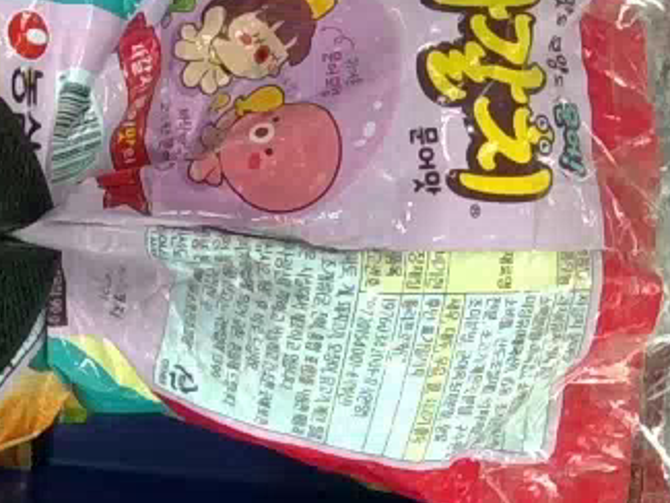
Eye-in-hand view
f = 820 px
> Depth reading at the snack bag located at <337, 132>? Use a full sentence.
From the lens, the snack bag located at <337, 132> is about 12.9 centimetres away.
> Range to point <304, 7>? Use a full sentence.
From where the picture was taken, point <304, 7> is about 13.8 centimetres away.
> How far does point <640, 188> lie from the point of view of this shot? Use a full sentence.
The distance from the camera to point <640, 188> is 13.6 centimetres.
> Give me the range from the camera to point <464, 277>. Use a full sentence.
The camera is separated from point <464, 277> by 13.0 centimetres.
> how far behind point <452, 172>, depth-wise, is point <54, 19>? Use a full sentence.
The camera's distance to point <54, 19> is greater than its distance to point <452, 172> by 2.1 centimetres.
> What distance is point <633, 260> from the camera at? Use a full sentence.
Point <633, 260> has a depth from the camera of 13.8 centimetres.
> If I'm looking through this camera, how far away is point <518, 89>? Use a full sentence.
The z-distance from the camera to point <518, 89> is 13.1 centimetres.
